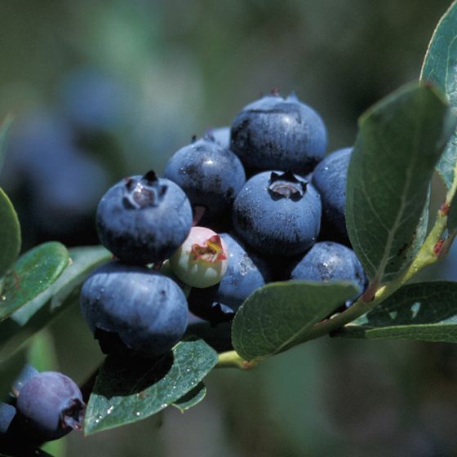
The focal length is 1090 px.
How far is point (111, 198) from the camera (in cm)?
14.7
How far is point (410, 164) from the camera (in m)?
0.137
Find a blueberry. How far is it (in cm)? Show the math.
Pixel: (134, 310)
Edge pixels: (82, 286), (184, 332)
Span in the image = √((184 − 82)² + (332 − 286)²) = 112 px
Actual span ≈ 1.5 cm
Distance = focal length × actual span / span in the image = 1090 × 1.5 / 112 = 14.6 cm
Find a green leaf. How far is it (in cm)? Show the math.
Pixel: (146, 385)
Edge pixels: (86, 414), (213, 351)
Span in the image = √((213 − 86)² + (414 − 351)²) = 142 px
Actual span ≈ 2.0 cm
Distance = focal length × actual span / span in the image = 1090 × 2.0 / 142 = 15.4 cm
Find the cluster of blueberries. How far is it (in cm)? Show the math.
Pixel: (219, 228)
Edge pixels: (87, 321), (349, 149)
Span in the image = √((349 − 87)² + (321 − 149)²) = 313 px
Actual span ≈ 4.6 cm
Distance = focal length × actual span / span in the image = 1090 × 4.6 / 313 = 16.0 cm
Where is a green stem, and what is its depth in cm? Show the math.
Pixel: (391, 287)
Edge pixels: (306, 339), (450, 191)
Span in the image = √((450 − 306)² + (339 − 191)²) = 206 px
Actual span ≈ 2.9 cm
Distance = focal length × actual span / span in the image = 1090 × 2.9 / 206 = 15.3 cm
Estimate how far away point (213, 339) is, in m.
0.175
